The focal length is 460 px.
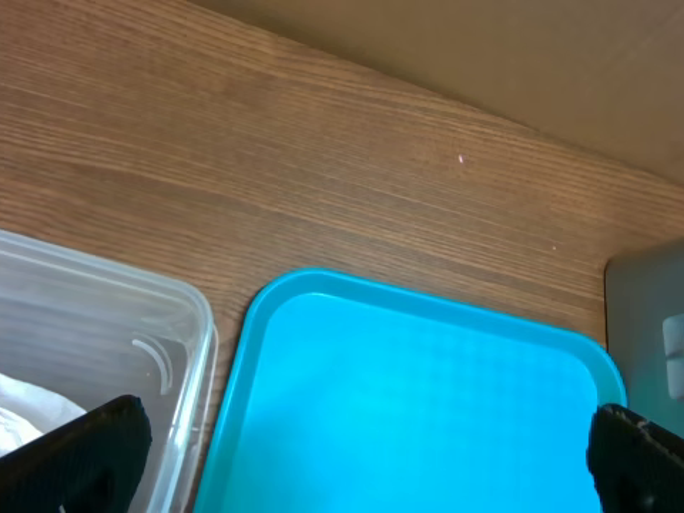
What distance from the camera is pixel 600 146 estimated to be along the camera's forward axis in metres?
0.450

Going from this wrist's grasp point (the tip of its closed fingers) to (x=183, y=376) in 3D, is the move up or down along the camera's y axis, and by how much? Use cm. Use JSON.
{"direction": "down", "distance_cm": 4.1}

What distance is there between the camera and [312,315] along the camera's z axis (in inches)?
13.07

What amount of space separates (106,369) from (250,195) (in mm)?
151

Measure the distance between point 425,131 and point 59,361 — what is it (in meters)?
0.326

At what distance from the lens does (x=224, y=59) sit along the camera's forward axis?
38.6 cm

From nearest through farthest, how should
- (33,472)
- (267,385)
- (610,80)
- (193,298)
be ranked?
(33,472) < (193,298) < (267,385) < (610,80)

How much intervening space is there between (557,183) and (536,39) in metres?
0.139

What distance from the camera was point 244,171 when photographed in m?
0.358

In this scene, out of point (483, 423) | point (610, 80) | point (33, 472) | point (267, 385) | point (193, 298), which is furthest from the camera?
point (610, 80)

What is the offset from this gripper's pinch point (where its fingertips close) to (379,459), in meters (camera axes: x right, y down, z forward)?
(0.021, 0.103, 0.215)

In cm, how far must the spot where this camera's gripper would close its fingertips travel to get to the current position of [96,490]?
5.0

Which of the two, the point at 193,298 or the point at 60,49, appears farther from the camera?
the point at 60,49

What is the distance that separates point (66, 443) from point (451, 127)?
1.330 ft

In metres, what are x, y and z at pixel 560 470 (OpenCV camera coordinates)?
(0.165, 0.162, 0.337)

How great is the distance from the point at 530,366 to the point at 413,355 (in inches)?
3.93

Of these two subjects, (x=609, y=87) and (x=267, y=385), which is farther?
(x=609, y=87)

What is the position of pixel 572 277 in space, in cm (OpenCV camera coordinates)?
(20.7, 1.9, 40.3)

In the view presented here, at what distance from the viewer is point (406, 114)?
414 mm

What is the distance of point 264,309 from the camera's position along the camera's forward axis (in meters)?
0.318

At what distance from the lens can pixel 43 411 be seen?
255 millimetres

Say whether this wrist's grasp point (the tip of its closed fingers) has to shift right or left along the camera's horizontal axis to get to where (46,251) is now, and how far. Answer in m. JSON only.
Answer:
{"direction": "left", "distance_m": 0.132}

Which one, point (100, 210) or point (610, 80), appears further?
point (610, 80)

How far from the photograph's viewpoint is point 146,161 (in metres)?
0.342

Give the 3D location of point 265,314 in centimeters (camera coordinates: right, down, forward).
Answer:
(-5.1, 3.9, 32.0)

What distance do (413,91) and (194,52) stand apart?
19.1 cm

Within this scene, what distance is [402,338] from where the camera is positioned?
0.342 metres
